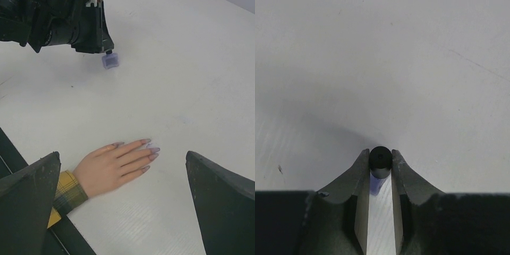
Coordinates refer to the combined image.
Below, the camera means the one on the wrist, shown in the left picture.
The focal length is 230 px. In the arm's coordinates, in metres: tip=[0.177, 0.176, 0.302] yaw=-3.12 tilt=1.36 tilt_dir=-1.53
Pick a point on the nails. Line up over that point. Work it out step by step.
Nails: at (153, 150)
Spot straight below the gripper: (136, 214)
Gap right in the image ≈ 0.038 m
Gap up in the image ≈ 0.122 m
Image right, in the arm's axes = (cos(yaw), sin(yaw)) = (cos(-3.12), sin(-3.12)) = (-1.000, -0.022)
Image up, in the arm's axes = (-sin(yaw), cos(yaw)) = (0.022, -1.000)
Move = gap right × image right + gap up × image up = 0.038 × (-1.000, -0.022) + 0.122 × (0.022, -1.000) = (-0.035, -0.123) m
New position = tip + move = (0.177, 0.176) + (-0.035, -0.123) = (0.142, 0.053) m
Length of the move = √((-0.035)² + (-0.123)²) = 0.128 m
Lined up before moving (within 0.02 m)? 0.128 ≥ 0.02, so no
